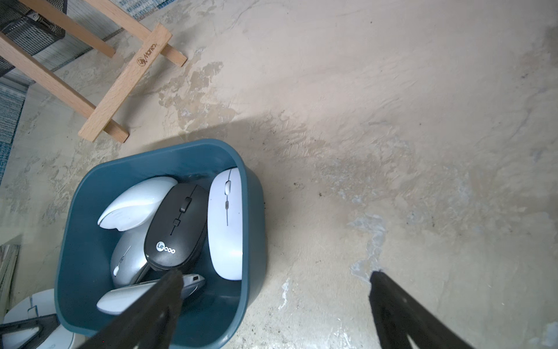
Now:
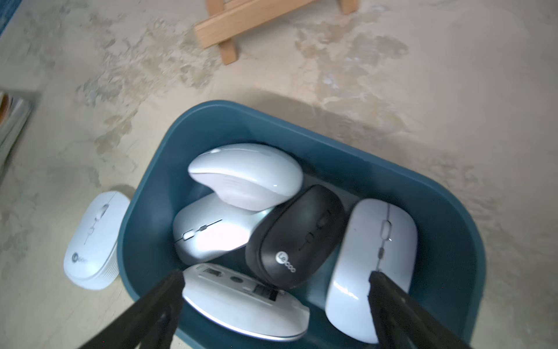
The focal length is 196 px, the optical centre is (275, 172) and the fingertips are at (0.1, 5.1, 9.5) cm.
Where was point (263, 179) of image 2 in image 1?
[136, 200]
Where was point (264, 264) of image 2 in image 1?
[151, 258]
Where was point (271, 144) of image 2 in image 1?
[151, 176]
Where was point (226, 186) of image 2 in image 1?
[118, 220]
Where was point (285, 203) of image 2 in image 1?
[158, 208]
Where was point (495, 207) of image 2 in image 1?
[306, 128]
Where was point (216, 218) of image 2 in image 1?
[127, 247]
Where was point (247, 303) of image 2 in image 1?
[140, 290]
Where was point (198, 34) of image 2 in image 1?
[82, 136]
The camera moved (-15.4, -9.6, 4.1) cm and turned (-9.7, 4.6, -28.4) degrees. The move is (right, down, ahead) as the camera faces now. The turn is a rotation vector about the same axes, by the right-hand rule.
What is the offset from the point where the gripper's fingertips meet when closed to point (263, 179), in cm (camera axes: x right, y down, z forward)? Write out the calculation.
Same point in image 1: (136, 200)
Lens distortion: small
Corrected for the turn = (136, 200) rotated by (9.7, -4.6, 28.4) degrees = (120, 89)
Shift in x = 120 - 263 = -143 px
Pixels from centre = 120 - 275 = -155 px
Depth = (focal length * move right - pixels from centre * move ahead) / shift = (196 * (-15.4) - (-155) * 4.1) / (-143) = (-3018.4 - (-635.5)) / (-143) = -2382.9 / (-143) = 16.7 cm
Right of the camera = (x - centre x) * depth / focal length = (263 - 275) * 16.7 / 196 = -1.0 cm
Down from the camera = (y - centre y) * depth / focal length = (179 - 172) * 16.7 / 196 = 0.6 cm
From the fingertips = (right, down, depth) - fingertips = (-1.0, 0.6, 16.7) - (0.1, 5.1, 9.5) = (-1.1, -4.5, 7.2) cm
Between the fingers? no
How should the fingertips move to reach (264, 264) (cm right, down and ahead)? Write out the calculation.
Same point in image 1: (151, 258)
Lens distortion: small
Corrected for the turn = (151, 258) rotated by (9.7, -4.6, 28.4) degrees = (113, 153)
Shift in x = 113 - 264 = -151 px
Pixels from centre = 113 - 275 = -162 px
Depth = (focal length * move right - pixels from centre * move ahead) / shift = (196 * (-15.4) - (-162) * 4.1) / (-151) = (-3018.4 - (-664.2)) / (-151) = -2354.2 / (-151) = 15.6 cm
Right of the camera ≈ -0.9 cm
Down from the camera ≈ 6.8 cm
From the fingertips = (right, down, depth) - fingertips = (-0.9, 6.8, 15.6) - (0.1, 5.1, 9.5) = (-1.0, 1.7, 6.1) cm
Between the fingers? no
